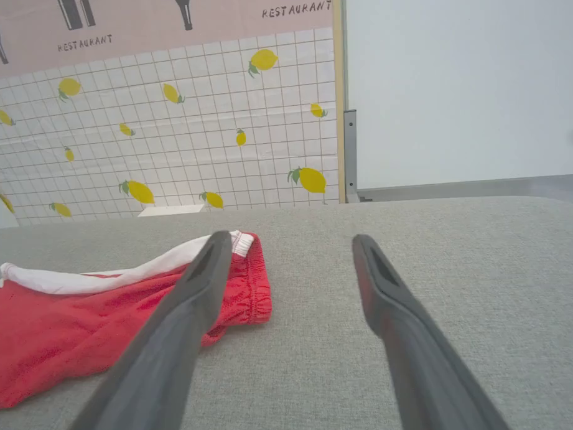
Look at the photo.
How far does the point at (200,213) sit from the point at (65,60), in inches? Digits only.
29.6
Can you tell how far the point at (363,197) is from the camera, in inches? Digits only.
44.4
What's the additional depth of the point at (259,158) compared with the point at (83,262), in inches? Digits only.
21.6
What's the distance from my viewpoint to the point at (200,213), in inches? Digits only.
18.9
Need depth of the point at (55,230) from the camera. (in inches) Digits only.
19.3
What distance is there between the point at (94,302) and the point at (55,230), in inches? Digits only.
12.1
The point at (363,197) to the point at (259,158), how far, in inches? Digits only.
16.7
